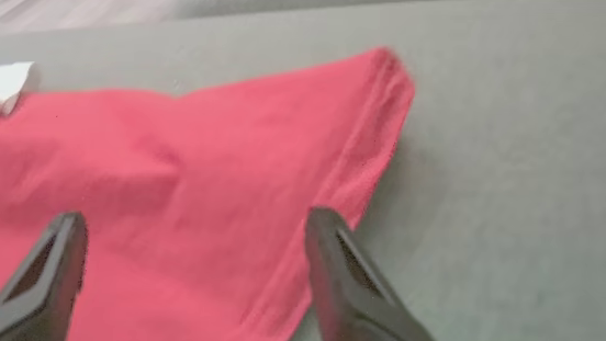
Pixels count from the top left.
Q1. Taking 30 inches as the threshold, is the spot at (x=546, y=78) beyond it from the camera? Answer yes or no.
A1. No

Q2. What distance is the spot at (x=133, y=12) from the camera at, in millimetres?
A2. Around 1648 millimetres

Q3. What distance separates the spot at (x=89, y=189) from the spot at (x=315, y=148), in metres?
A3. Around 0.089 metres

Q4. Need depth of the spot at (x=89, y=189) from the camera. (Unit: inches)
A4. Around 8.0 inches

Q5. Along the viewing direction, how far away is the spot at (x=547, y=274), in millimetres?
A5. Around 193 millimetres

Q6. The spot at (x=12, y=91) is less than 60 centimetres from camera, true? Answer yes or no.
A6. Yes

